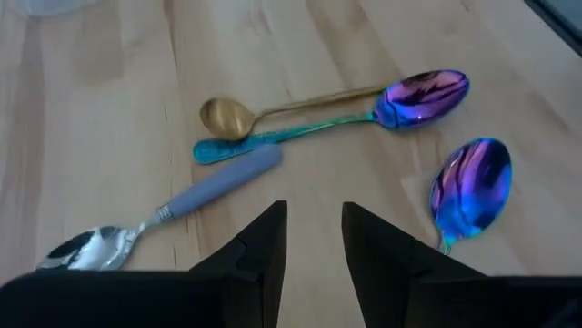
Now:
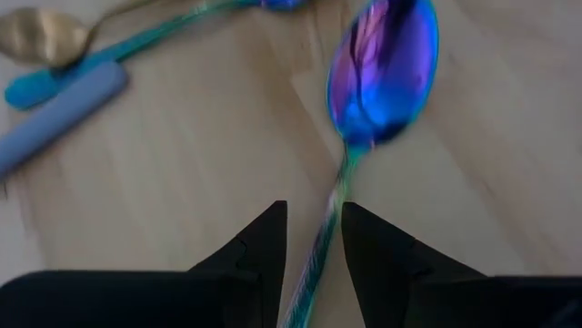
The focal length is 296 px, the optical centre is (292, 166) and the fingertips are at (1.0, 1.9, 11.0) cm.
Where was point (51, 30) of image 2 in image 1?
[238, 116]
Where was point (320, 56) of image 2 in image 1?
[421, 167]
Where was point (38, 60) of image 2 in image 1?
[229, 134]
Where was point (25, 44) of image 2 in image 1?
[224, 123]
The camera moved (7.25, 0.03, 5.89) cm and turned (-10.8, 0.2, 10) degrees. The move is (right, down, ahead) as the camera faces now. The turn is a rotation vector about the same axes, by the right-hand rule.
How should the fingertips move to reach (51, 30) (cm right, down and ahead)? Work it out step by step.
Match in image 1: (238, 116)
Lens distortion: small
Corrected for the turn = (238, 116) rotated by (10.8, -0.2, -10) degrees = (221, 67)
Disparity in x = 221 − 51 = 170 px
Pixels from centre = 221 − 292 = -71 px
Depth = (focal length × move right − pixels from centre × move ahead) ÷ disparity = (296 × 7.25 − (-71) × 5.89) ÷ 170 = (2146 − (-418.19)) ÷ 170 = 2564.19 ÷ 170 = 15.1 cm
Right of the camera ≈ -12.5 cm
Down from the camera ≈ -7.1 cm
Offset = (right, down, depth) − fingertips = (-12.5, -7.1, 15.1) − (1.0, 1.9, 11.0) = (-13.5, -9.0, 4.1) cm
Between the fingers? no
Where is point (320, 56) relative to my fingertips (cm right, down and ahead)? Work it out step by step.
Match in image 1: (421, 167)
Lens distortion: small
Corrected for the turn = (421, 167) rotated by (10.8, -0.2, -10) degrees = (416, 88)
Disparity in x = 416 − 320 = 96 px
Pixels from centre = 416 − 292 = 124 px
Depth = (focal length × move right − pixels from centre × move ahead) ÷ disparity = (296 × 7.25 − 124 × 5.89) ÷ 96 = (2146 − 730.36) ÷ 96 = 1415.64 ÷ 96 = 14.7 cm
Right of the camera = (x − centre x) × depth ÷ focal length = (320 − 292) × 14.7 ÷ 296 = 1.4 cm
Down from the camera = (y − centre y) × depth ÷ focal length = (56 − 166) × 14.7 ÷ 296 = -5.5 cm
Offset = (right, down, depth) − fingertips = (1.4, -5.5, 14.7) − (1.0, 1.9, 11.0) = (0.4, -7.4, 3.7) cm
Between the fingers? no
